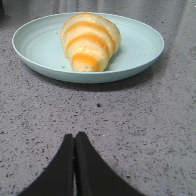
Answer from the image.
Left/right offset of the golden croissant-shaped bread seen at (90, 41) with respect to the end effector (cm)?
Right: 2 centimeters.
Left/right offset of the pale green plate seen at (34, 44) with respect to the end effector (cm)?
Left: 6 centimeters.
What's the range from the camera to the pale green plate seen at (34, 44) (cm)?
30 centimeters.
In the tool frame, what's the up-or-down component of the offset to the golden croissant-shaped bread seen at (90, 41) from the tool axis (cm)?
Up: 5 centimeters.
